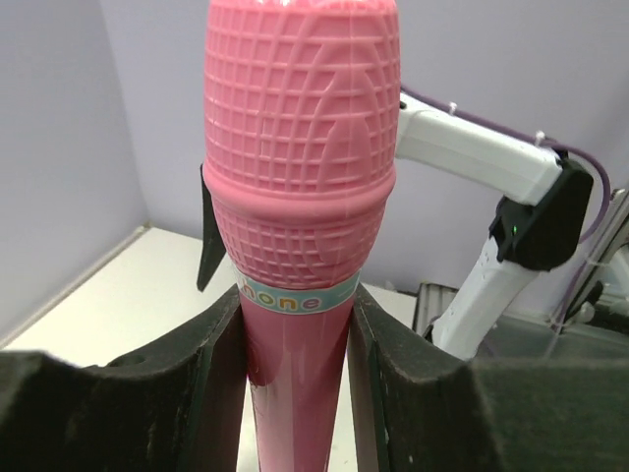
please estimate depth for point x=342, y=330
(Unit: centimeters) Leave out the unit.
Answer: 11.5
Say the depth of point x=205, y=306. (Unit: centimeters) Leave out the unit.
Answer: 81.4
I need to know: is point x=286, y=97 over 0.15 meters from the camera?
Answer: no
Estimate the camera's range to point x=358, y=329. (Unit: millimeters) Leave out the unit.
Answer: 101
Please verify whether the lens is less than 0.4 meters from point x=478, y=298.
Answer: no
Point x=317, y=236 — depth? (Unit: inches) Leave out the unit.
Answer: 3.3
